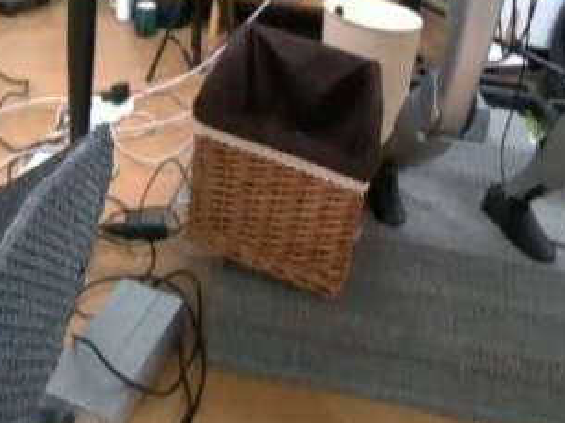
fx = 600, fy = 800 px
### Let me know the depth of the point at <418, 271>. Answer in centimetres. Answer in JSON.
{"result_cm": 115.4}

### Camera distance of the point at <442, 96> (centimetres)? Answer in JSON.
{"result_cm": 105.8}

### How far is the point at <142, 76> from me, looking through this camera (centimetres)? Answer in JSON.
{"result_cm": 203.9}

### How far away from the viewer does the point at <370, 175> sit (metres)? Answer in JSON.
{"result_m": 0.980}

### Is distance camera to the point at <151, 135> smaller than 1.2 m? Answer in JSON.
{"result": false}

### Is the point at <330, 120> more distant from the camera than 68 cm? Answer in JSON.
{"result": true}

